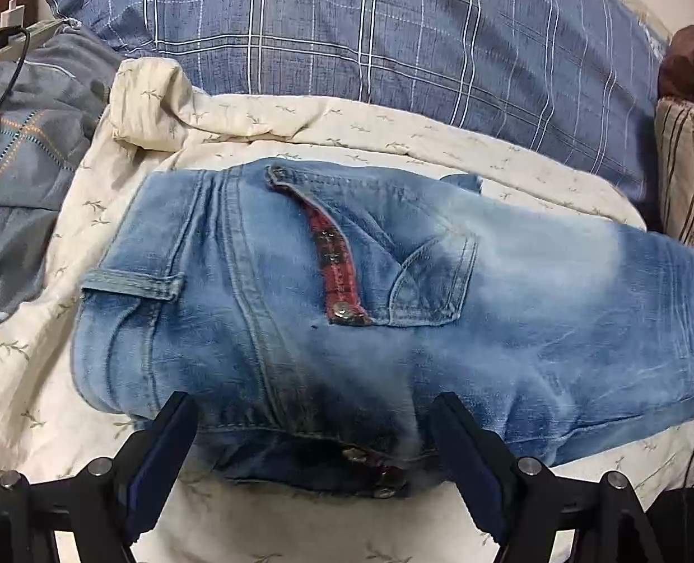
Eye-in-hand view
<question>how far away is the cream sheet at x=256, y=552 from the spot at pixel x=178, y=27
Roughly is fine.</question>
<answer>22 in.</answer>
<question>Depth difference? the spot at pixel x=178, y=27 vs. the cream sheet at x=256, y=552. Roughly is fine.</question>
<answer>8 in.</answer>
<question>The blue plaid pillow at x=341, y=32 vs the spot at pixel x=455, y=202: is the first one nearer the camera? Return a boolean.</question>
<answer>False</answer>
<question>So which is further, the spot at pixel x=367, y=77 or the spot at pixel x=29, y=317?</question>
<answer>The spot at pixel x=367, y=77.</answer>
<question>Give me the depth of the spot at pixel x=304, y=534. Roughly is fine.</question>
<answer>5 in.</answer>
